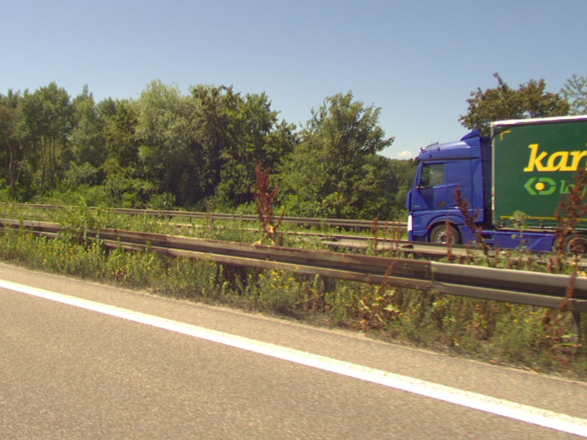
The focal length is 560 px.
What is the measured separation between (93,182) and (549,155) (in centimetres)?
4276

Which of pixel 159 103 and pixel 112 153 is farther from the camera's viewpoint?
pixel 112 153

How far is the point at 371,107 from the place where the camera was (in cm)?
3386

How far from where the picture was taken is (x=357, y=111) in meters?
32.6

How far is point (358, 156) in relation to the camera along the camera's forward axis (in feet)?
108

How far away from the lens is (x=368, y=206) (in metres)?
32.3

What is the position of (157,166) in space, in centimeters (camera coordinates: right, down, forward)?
(-1045, -400, 4249)

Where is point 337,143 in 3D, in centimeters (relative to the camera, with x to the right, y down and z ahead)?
(248, -433, 3321)

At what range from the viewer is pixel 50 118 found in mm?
52356

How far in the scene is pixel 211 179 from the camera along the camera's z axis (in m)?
40.9

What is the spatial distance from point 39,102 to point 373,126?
36143mm

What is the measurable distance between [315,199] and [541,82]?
525 inches

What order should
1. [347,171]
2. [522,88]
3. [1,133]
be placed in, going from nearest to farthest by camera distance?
[522,88] < [347,171] < [1,133]

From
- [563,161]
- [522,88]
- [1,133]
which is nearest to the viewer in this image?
[563,161]

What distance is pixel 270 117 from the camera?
39419mm

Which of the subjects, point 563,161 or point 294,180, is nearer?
point 563,161

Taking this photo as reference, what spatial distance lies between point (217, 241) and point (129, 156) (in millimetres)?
38378

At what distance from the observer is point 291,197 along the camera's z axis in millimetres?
35530

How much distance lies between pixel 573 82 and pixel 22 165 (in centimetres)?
4852

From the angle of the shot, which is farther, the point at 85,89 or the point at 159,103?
the point at 85,89

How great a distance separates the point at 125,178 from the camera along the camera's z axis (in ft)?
145

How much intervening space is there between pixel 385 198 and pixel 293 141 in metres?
7.22

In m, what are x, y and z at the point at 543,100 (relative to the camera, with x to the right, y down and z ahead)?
(11.47, -5.47, 27.85)
